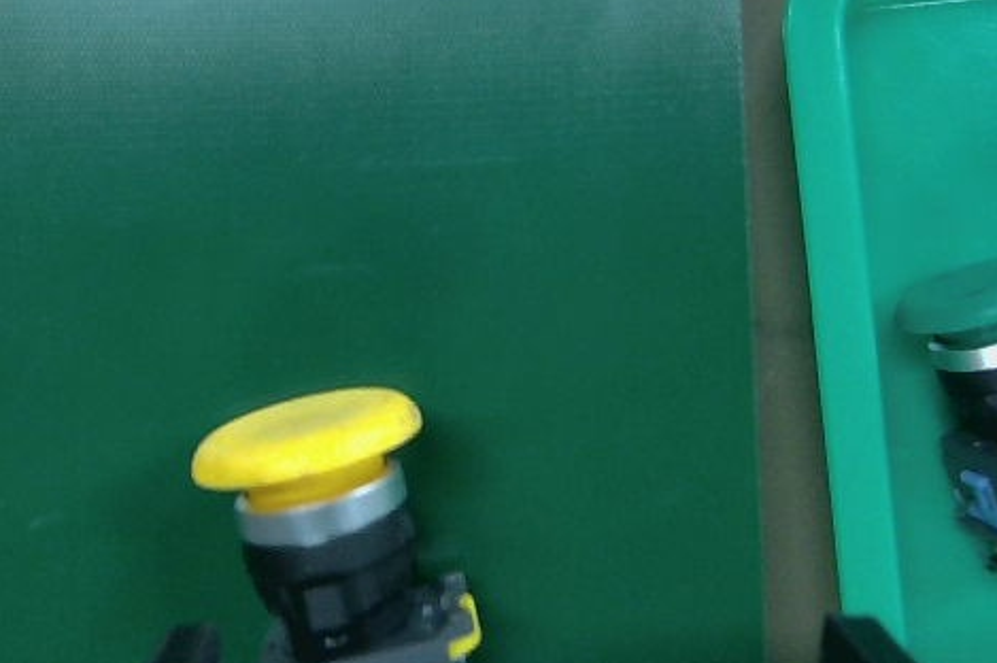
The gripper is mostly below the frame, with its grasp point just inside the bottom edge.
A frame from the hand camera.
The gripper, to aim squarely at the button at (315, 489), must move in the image up.
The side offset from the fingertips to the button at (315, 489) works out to 3.2 cm to the left.
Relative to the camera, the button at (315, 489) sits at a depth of 15.7 cm.
